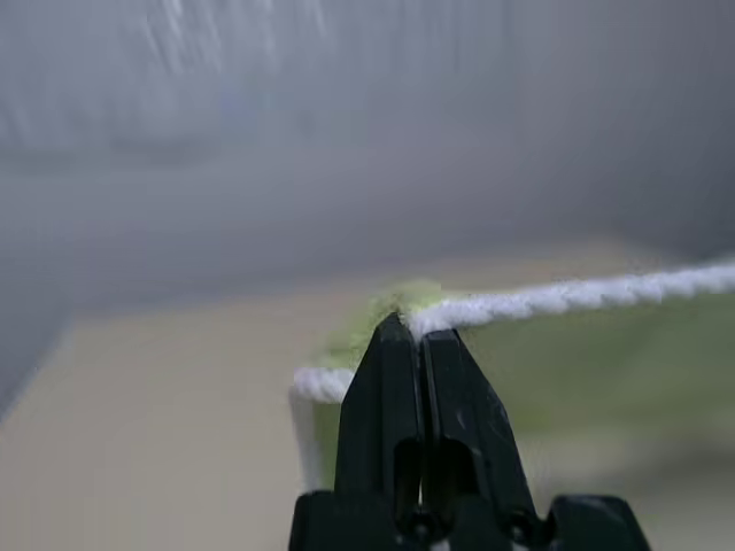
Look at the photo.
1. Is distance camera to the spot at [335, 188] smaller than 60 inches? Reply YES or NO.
YES
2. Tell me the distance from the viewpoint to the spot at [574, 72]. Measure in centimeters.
Approximately 99.8 centimeters
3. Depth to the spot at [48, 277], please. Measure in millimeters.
Approximately 979 millimeters
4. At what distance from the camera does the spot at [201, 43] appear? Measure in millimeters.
Approximately 876 millimeters
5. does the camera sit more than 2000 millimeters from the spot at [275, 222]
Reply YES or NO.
NO
